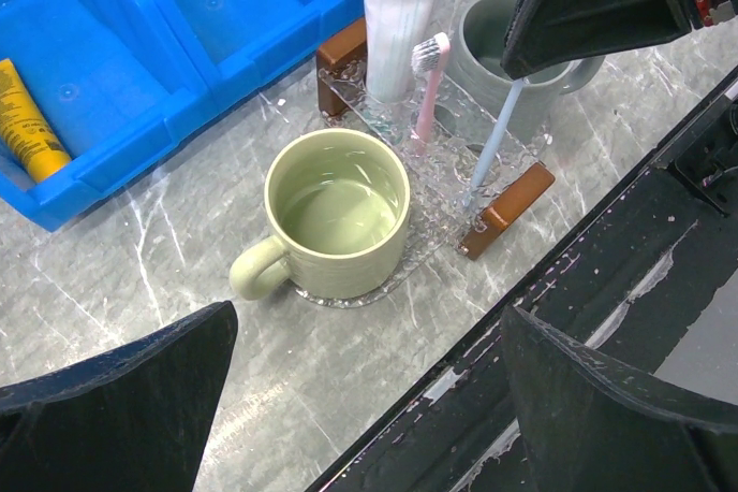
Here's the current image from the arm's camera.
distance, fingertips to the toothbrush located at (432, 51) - 13.6 centimeters
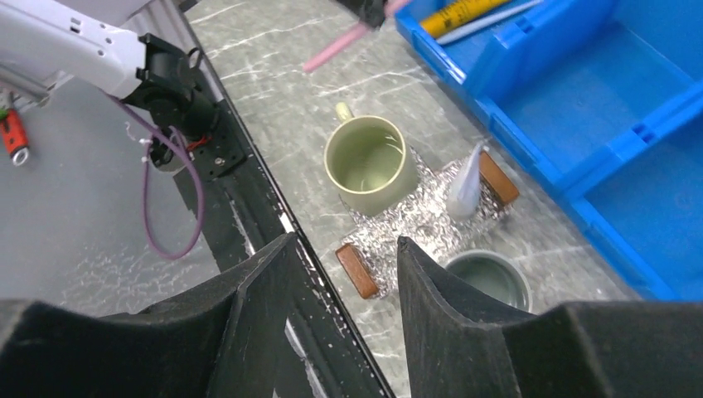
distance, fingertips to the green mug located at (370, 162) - 33.0 centimeters
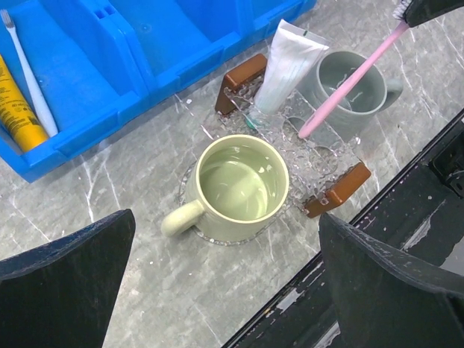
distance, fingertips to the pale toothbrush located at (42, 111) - 32.1 centimeters
